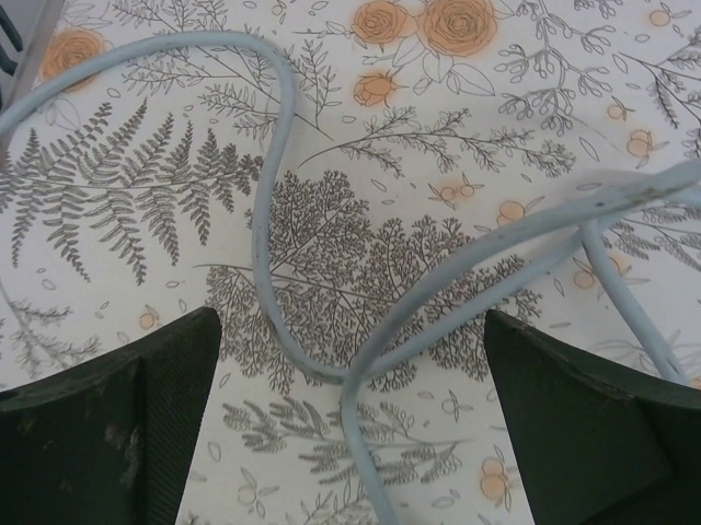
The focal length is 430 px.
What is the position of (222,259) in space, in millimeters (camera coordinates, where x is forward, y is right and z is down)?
(213, -61, -2)

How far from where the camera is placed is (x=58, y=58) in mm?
249

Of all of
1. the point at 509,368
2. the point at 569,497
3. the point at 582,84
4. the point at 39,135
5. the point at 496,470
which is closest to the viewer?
the point at 569,497

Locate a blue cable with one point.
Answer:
(262, 220)

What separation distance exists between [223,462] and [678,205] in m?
0.238

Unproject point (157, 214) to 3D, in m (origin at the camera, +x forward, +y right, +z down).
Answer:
(0.222, -0.098, -0.025)

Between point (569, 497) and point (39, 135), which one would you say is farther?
point (39, 135)

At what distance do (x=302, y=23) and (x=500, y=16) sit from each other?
0.343 feet

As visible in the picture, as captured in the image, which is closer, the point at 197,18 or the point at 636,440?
the point at 636,440

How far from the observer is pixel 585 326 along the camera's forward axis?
188 millimetres

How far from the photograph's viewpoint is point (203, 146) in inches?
8.92

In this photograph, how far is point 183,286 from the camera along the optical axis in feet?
0.699

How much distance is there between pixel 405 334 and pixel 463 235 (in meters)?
0.054

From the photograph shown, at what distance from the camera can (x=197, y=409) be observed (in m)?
0.129

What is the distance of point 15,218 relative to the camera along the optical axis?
0.761ft

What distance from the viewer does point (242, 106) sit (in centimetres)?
22.8

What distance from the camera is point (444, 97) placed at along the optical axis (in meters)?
0.216

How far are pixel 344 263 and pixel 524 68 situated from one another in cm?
13.3
